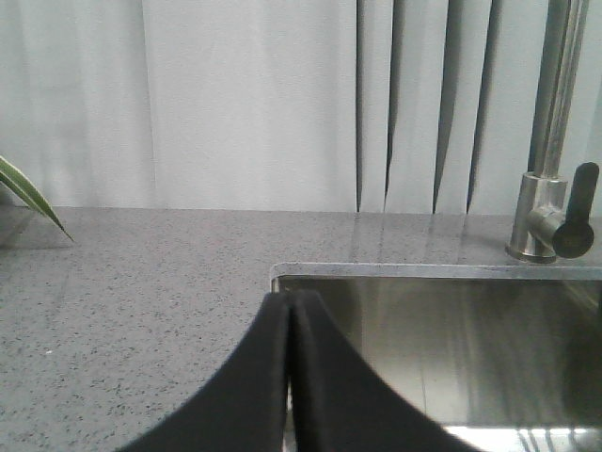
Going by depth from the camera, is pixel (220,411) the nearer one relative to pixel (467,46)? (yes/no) yes
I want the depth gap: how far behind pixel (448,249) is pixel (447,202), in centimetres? 11.2
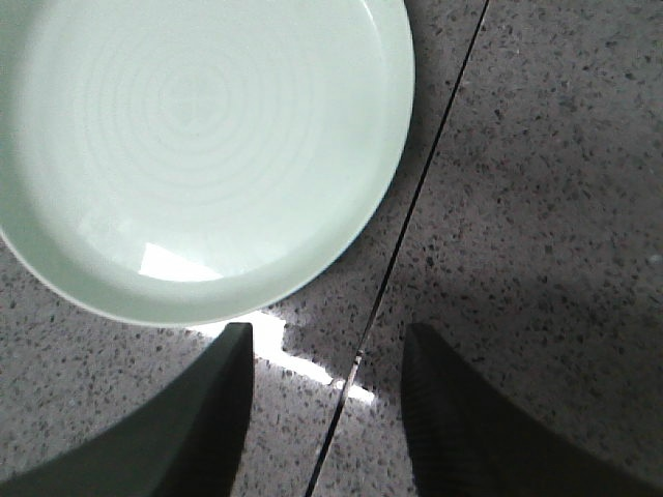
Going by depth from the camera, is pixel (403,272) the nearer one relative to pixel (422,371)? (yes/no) no
